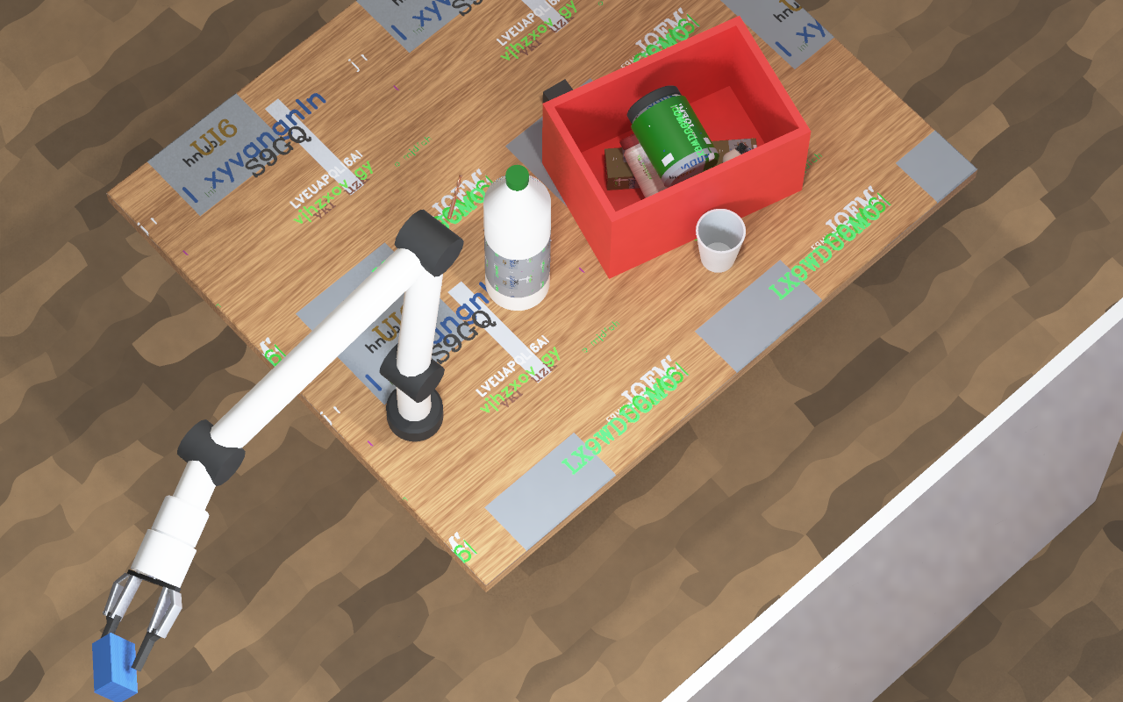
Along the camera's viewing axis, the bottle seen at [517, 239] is 4.55 meters out.
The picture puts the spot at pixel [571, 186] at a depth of 4.74 meters.
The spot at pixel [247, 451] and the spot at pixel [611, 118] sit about 0.89 meters from each other.
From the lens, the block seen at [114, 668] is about 4.28 meters away.
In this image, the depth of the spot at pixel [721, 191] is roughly 4.70 meters.
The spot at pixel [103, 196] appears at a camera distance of 5.50 meters.
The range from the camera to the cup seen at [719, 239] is 4.78 meters.
